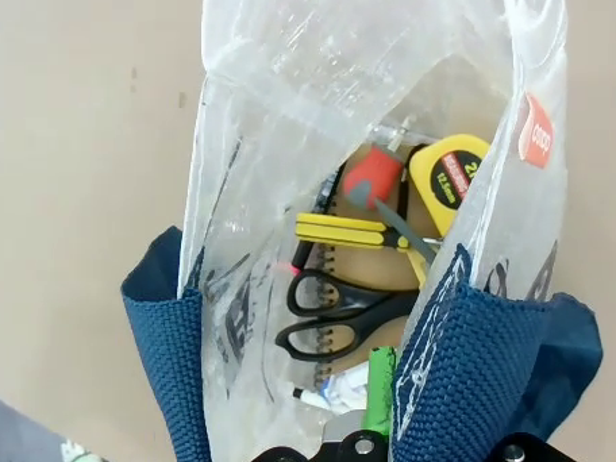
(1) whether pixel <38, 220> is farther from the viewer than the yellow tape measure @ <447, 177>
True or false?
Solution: True
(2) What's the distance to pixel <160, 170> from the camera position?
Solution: Around 39.9 cm
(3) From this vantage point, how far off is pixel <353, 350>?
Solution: Around 37.3 cm
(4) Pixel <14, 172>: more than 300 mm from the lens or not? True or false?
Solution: True
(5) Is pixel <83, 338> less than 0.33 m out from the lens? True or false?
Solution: False
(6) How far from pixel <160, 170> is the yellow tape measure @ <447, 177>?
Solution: Around 23.3 cm
